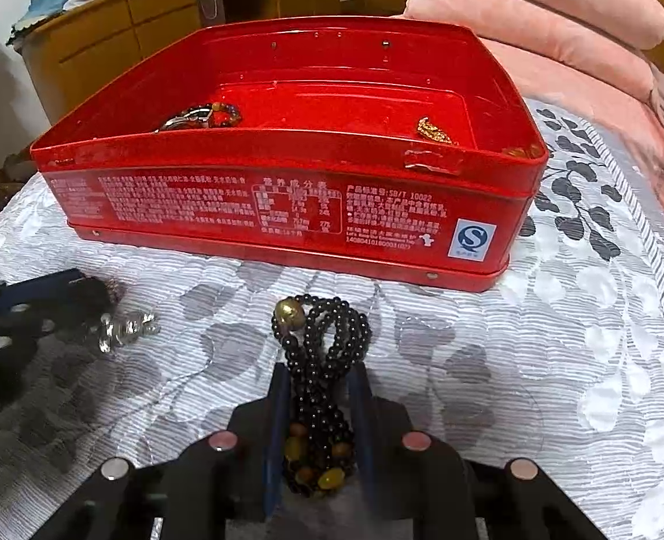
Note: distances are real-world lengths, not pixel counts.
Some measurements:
How distant is pixel [344, 437] from pixel [579, 57]?
roughly 87.7 cm
Pixel [516, 327]: how much farther than pixel [344, 437]?
roughly 2.9 cm
How much larger is the depth of pixel [373, 306] than that of pixel [193, 419]?
roughly 3.0 cm
Quick one: depth of pixel [339, 456]?
roughly 10.3 cm
Say whether pixel [421, 344] sits closer to the lens than pixel [579, 57] does.
yes
Could you work out the distance between pixel [516, 327] and pixel [193, 419]?
roughly 13.4 cm
